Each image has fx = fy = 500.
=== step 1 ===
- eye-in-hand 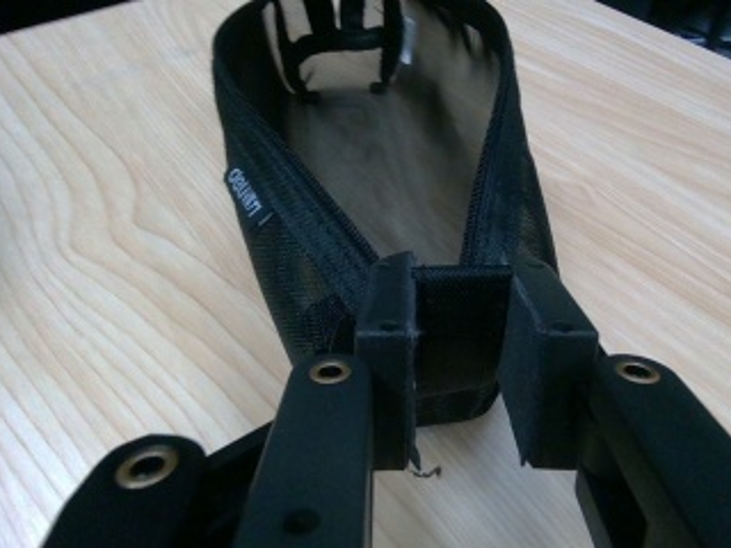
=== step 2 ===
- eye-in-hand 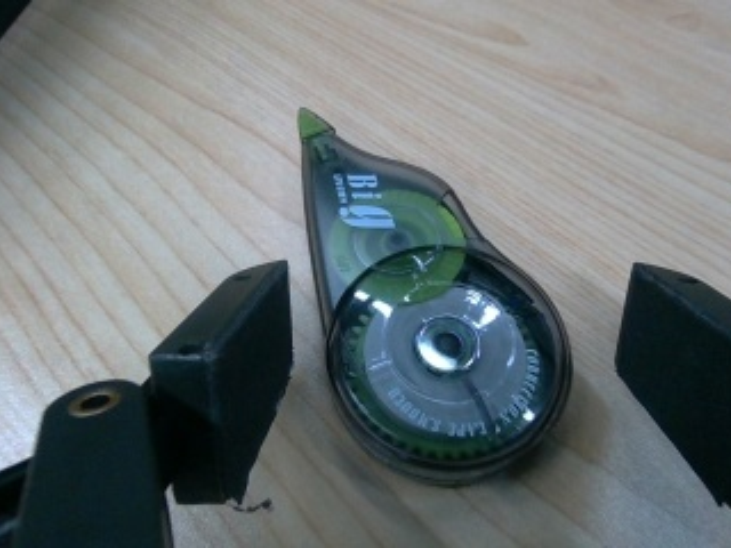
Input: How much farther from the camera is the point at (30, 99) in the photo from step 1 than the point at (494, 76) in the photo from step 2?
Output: 11.2 centimetres
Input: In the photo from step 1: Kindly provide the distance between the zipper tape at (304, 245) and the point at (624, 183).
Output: Roughly 18.0 centimetres
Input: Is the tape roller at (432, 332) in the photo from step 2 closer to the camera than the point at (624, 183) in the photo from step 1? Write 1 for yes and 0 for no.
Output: 1
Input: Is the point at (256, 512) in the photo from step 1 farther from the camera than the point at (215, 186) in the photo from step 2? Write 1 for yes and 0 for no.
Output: 0
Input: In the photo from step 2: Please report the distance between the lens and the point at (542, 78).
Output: Roughly 16.4 centimetres
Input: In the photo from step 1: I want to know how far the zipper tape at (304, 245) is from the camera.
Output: Roughly 12.8 centimetres
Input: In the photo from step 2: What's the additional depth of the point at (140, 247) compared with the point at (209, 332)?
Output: Roughly 5.9 centimetres
